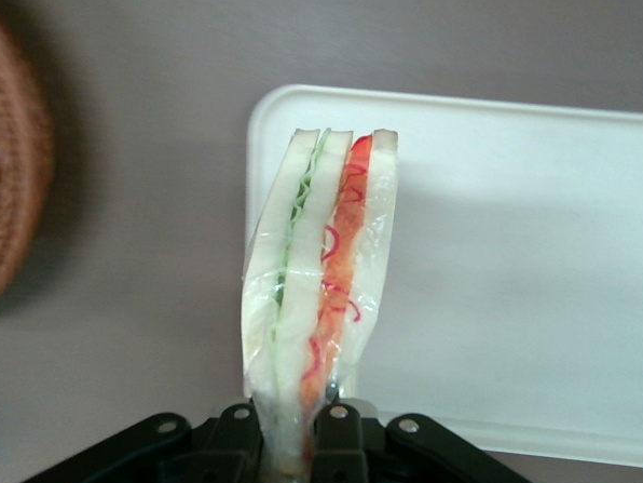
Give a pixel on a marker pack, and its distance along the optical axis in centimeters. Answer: The camera can't see the marker pack from here.
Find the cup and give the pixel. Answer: I don't see the cup anywhere in the frame.
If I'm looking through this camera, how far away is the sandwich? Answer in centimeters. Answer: 14.3 cm
